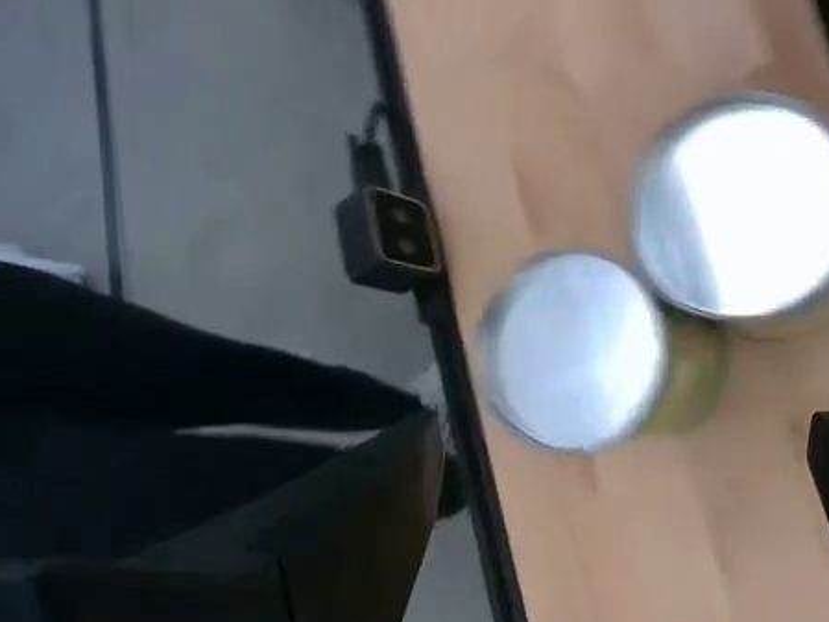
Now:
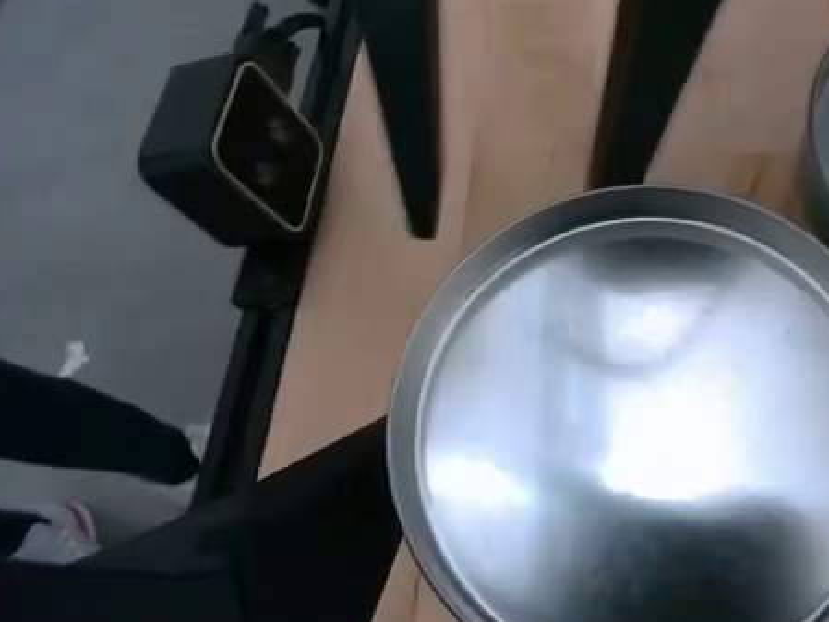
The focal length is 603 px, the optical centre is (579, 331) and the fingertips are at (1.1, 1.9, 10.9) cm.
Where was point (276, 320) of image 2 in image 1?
[448, 325]
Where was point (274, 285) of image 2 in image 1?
[440, 305]
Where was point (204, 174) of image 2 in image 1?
[381, 267]
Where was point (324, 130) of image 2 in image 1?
[418, 189]
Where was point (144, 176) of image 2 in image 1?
[351, 277]
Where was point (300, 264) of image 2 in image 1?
[446, 287]
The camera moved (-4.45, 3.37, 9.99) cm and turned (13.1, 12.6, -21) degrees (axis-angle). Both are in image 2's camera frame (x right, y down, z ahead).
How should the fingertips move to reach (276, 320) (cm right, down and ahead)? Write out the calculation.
In image 1: (448, 325)
Lens distortion: small
Without the rotation = (448, 325) rotated by (-13.1, -12.6, 21) degrees = (285, 390)
Disparity in y = 390 - 320 = 70 px
Pixels from centre = 390 - 331 = 59 px
Depth = (focal length * move down - pixels from centre * move ahead) / disparity = (603 * 3.37 - 59 * 9.99) / 70 = (2032.11 - 589.41) / 70 = 1442.7 / 70 = 20.6 cm
Right of the camera = (x - centre x) * depth / focal length = (276 - 579) * 20.6 / 603 = -10.4 cm
Down from the camera = (y - centre y) * depth / focal length = (320 - 331) * 20.6 / 603 = -0.4 cm
From the fingertips = (right, down, depth) - fingertips = (-10.4, -0.4, 20.6) - (1.1, 1.9, 10.9) = (-11.5, -2.3, 9.7) cm
If I closed now, would that point be between the fingertips? no
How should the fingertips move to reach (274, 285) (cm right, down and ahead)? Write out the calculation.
In image 1: (440, 305)
Lens distortion: small
Without the rotation = (440, 305) rotated by (-13.1, -12.6, 21) degrees = (286, 366)
Disparity in y = 366 - 285 = 81 px
Pixels from centre = 366 - 331 = 35 px
Depth = (focal length * move down - pixels from centre * move ahead) / disparity = (603 * 3.37 - 35 * 9.99) / 81 = (2032.11 - 349.65) / 81 = 1682.46 / 81 = 20.8 cm
Right of the camera = (x - centre x) * depth / focal length = (274 - 579) * 20.8 / 603 = -10.5 cm
Down from the camera = (y - centre y) * depth / focal length = (285 - 331) * 20.8 / 603 = -1.6 cm
From the fingertips = (right, down, depth) - fingertips = (-10.5, -1.6, 20.8) - (1.1, 1.9, 10.9) = (-11.6, -3.5, 9.9) cm
If I closed now, would that point be between the fingertips? no
